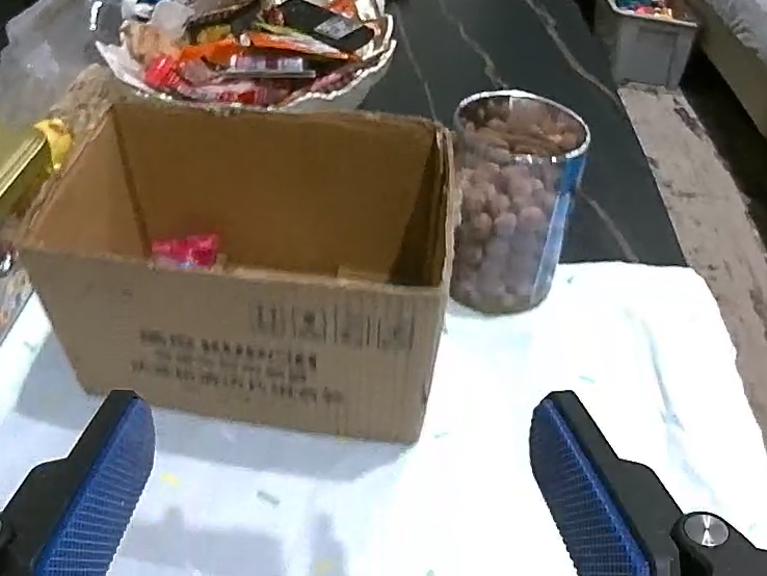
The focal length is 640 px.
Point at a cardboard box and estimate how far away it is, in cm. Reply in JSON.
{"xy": [318, 322], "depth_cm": 31.4}
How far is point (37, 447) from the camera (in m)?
0.38
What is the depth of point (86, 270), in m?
0.32
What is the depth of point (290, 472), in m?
0.38
